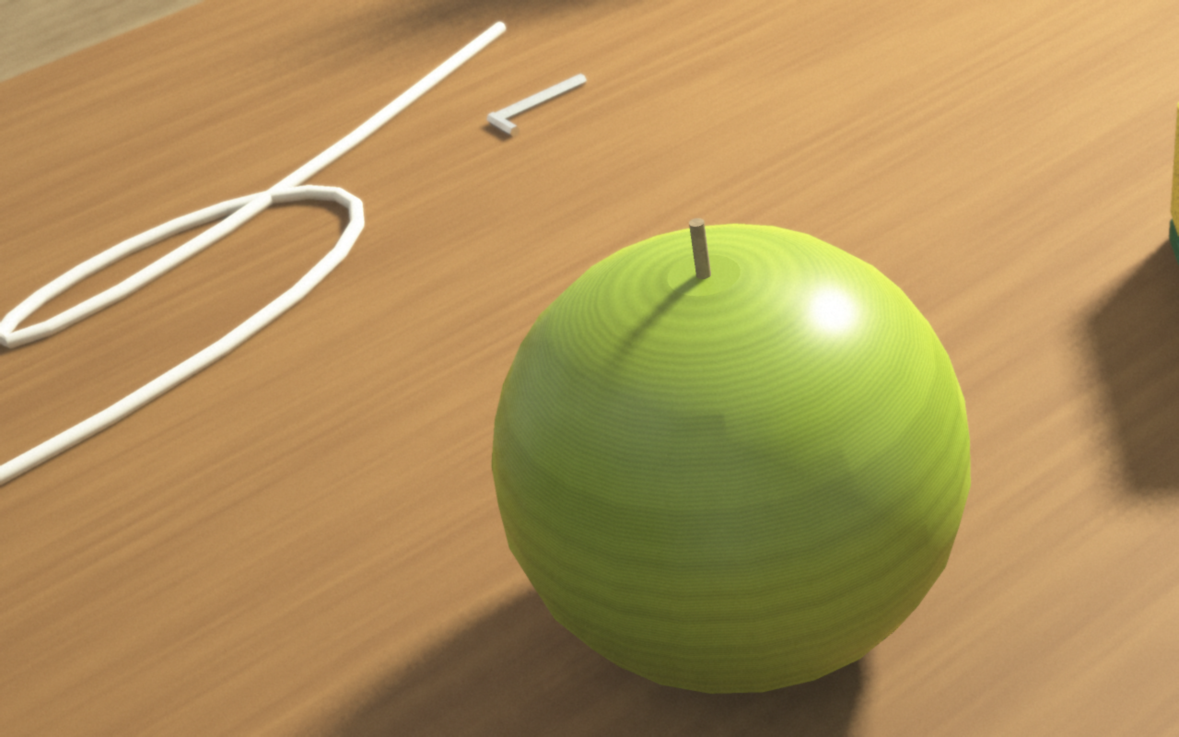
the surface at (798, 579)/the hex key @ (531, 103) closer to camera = surface at (798, 579)
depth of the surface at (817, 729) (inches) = 11
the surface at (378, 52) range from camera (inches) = 21
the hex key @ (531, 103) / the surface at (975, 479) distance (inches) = 8
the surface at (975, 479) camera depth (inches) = 13
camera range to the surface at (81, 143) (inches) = 21
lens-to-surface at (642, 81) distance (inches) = 20
